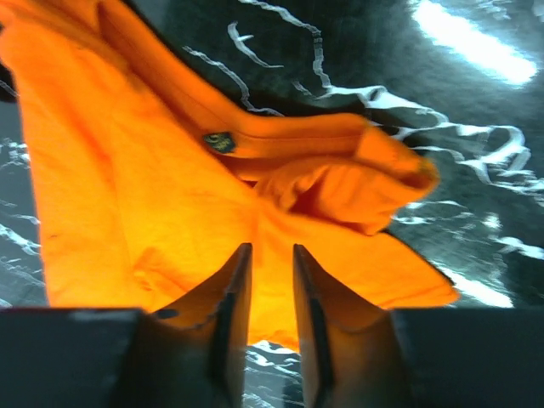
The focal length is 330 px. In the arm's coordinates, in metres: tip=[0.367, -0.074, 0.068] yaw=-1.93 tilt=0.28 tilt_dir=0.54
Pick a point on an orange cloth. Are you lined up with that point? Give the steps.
Orange cloth: at (128, 170)
Where the gripper would land: (288, 196)
Offset right in the picture: about -0.095 m
Offset up in the picture: about 0.003 m
Picture right, in the arm's axes = (cos(yaw), sin(yaw)) = (cos(-1.93), sin(-1.93)) = (-0.352, -0.936)
Picture up, in the arm's axes = (-sin(yaw), cos(yaw)) = (0.936, -0.352)
Move = offset right * picture right + offset up * picture up = -0.095 * (-0.352, -0.936) + 0.003 * (0.936, -0.352) = (0.036, 0.088) m
Goal = tip + move = (0.367, -0.074) + (0.036, 0.088) = (0.403, 0.014) m
Length of the move = sqrt(0.036^2 + 0.088^2) = 0.095 m
Lined up (within 0.02 m)? 0.095 >= 0.02, so no
